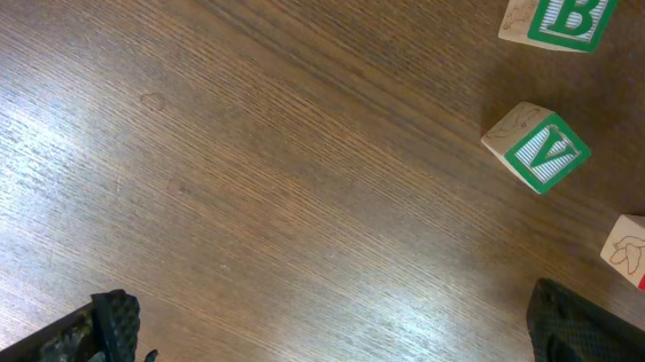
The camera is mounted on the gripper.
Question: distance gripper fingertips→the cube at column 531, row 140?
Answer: 134 mm

